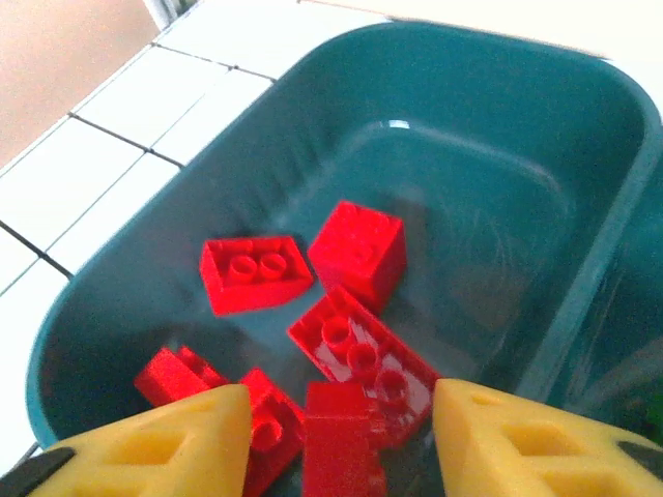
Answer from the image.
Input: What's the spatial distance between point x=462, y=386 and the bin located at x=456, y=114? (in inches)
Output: 7.2
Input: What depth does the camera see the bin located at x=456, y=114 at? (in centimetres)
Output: 22.7
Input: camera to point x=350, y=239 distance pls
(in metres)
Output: 0.177
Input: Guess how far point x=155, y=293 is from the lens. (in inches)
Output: 7.6
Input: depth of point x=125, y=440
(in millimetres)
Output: 69
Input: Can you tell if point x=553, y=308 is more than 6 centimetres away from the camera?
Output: yes
